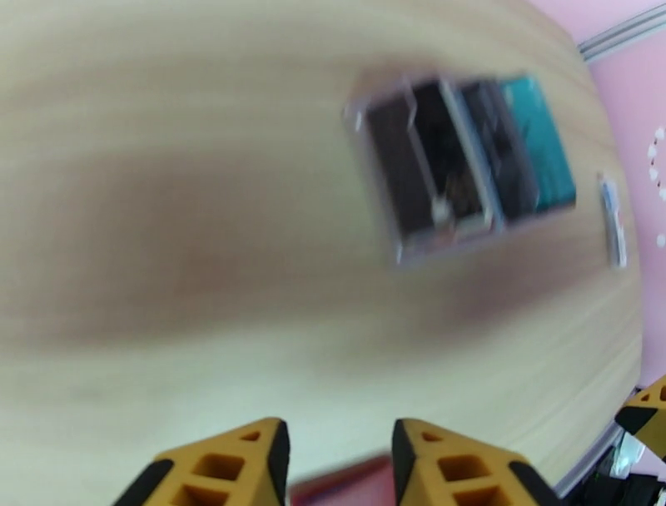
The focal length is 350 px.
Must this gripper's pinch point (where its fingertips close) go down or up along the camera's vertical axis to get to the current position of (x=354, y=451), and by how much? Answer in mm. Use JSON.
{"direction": "down", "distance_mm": 69}

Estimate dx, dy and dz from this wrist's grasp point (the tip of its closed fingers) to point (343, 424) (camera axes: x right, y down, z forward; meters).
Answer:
(0.002, 0.048, 0.100)

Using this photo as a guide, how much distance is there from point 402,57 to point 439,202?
13.9cm

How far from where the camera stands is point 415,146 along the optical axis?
190 mm

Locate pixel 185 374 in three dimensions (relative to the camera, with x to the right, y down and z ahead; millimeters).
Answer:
(-77, 58, 159)

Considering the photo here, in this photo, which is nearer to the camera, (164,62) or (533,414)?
(164,62)

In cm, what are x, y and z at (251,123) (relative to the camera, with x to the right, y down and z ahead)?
(-4.9, -7.8, 18.6)

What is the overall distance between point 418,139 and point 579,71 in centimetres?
51.6

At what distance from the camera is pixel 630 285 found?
0.402m

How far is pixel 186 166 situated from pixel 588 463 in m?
0.585

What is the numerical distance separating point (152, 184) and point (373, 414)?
18.2cm

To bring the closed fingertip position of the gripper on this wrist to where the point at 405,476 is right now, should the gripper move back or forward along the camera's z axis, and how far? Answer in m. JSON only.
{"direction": "back", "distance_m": 0.019}

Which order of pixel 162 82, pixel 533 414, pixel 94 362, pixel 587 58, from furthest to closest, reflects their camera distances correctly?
pixel 587 58 > pixel 533 414 > pixel 162 82 > pixel 94 362

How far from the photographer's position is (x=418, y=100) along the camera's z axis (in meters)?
0.184

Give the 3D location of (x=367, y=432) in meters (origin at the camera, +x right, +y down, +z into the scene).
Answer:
(0.019, 0.106, 0.196)

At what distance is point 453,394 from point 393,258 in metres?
0.107

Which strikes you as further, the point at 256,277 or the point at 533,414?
the point at 533,414

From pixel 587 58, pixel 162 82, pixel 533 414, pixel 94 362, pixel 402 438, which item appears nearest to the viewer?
pixel 402 438

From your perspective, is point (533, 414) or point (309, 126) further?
point (533, 414)

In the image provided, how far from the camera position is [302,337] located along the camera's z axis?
0.612ft

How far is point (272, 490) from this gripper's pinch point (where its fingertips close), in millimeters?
29

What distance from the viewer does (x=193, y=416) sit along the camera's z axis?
0.157 m

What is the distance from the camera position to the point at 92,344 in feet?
0.459

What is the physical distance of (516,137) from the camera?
17.9 cm

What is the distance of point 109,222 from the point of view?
5.91 inches

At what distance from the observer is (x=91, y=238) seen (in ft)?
0.476
